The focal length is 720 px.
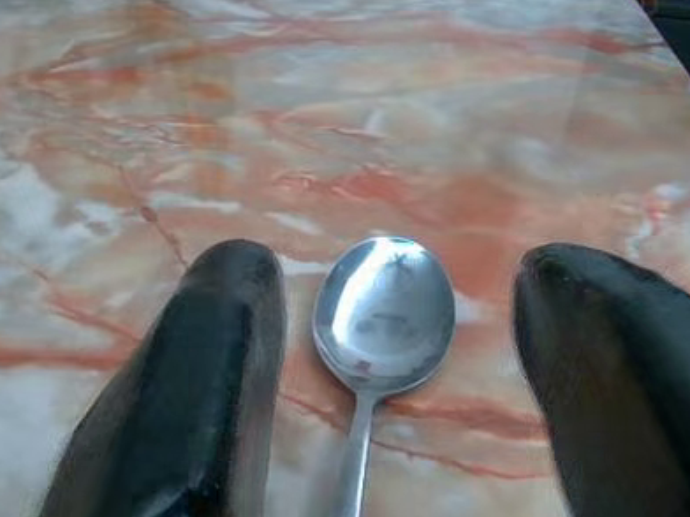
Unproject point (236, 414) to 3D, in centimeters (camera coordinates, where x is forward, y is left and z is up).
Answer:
(6.2, 1.0, -1.4)

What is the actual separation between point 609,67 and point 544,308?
35.6 centimetres

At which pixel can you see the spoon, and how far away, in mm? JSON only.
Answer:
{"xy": [388, 312], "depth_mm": 181}

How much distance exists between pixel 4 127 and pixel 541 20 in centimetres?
34.6

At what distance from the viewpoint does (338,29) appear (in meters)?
0.437

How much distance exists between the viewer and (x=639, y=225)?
0.844 feet

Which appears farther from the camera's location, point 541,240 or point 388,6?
point 388,6

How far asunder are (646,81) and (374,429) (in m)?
0.308

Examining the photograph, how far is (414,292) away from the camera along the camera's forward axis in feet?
0.608

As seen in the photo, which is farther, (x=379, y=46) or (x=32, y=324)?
(x=379, y=46)

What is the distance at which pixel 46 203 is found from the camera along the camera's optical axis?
0.790 ft

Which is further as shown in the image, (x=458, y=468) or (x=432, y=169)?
(x=432, y=169)

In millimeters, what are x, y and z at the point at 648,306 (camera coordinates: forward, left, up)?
(74, -30, -5)

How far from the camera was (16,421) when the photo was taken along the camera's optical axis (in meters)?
0.154

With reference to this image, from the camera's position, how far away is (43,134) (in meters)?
0.288

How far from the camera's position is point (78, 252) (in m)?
0.217

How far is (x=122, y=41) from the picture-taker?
1.296 feet
